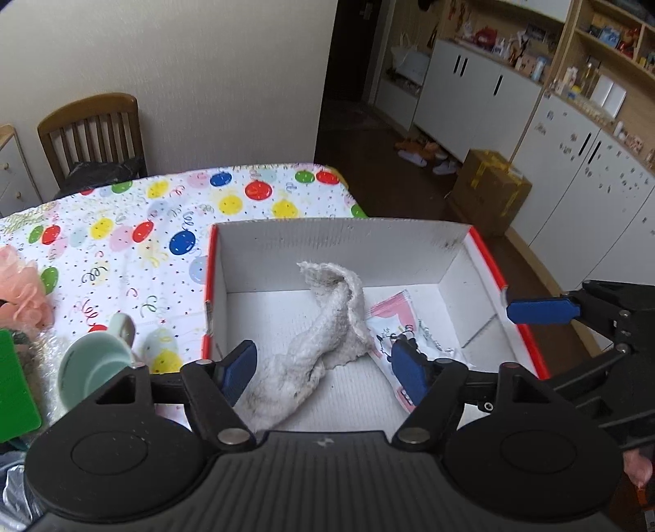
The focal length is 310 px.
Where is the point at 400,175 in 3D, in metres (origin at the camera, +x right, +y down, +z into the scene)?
(0.525, -0.676, 2.010)

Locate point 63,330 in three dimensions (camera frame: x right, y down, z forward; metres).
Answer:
(-0.325, 0.072, 0.273)

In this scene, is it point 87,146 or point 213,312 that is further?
point 87,146

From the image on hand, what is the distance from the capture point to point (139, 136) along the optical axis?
2.803ft

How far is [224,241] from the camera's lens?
0.938 ft

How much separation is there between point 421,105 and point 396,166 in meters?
0.66

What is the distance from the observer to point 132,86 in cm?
78.2

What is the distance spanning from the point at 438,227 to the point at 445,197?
71.05 inches

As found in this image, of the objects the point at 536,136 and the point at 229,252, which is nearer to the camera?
the point at 229,252

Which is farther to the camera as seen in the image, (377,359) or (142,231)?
(142,231)

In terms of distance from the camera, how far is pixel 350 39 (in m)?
2.23

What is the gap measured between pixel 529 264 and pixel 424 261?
170.2cm

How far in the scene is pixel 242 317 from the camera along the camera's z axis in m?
0.33

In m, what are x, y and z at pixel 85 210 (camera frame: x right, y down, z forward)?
(-0.412, -0.107, 0.404)

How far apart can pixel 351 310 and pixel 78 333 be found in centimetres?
32.4

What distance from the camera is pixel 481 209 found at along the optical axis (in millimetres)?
1598

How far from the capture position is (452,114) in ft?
6.18

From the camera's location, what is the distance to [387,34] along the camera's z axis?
216.8cm

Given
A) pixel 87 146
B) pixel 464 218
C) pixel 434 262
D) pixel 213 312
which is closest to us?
pixel 213 312

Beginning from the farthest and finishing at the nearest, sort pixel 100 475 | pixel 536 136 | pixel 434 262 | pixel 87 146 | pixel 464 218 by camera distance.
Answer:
1. pixel 464 218
2. pixel 536 136
3. pixel 87 146
4. pixel 434 262
5. pixel 100 475

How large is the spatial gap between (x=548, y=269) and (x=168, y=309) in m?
1.91

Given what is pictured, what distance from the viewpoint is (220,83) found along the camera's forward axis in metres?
0.93
